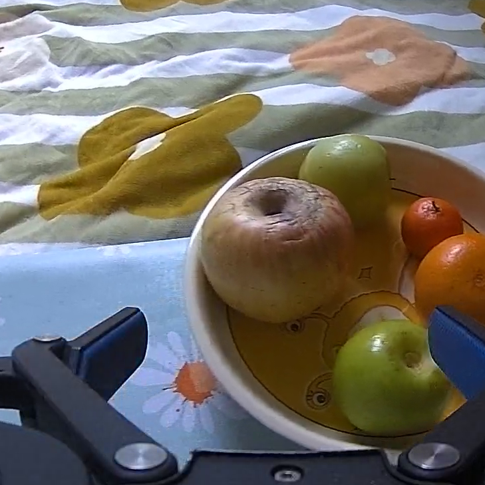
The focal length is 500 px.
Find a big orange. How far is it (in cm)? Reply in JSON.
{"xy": [470, 273], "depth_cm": 22.4}
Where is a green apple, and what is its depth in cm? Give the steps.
Pixel: (348, 164)
Edges: (318, 142), (386, 201)
Size in the image = sqrt((386 - 318)^2 + (201 - 142)^2) = 90 px
Real size: about 5.2 cm
Distance from the camera = focal length * real size / size in the image = 500 * 5.2 / 90 = 28.9 cm
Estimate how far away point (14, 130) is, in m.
0.663
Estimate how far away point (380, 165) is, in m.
0.278
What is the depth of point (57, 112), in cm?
69.5
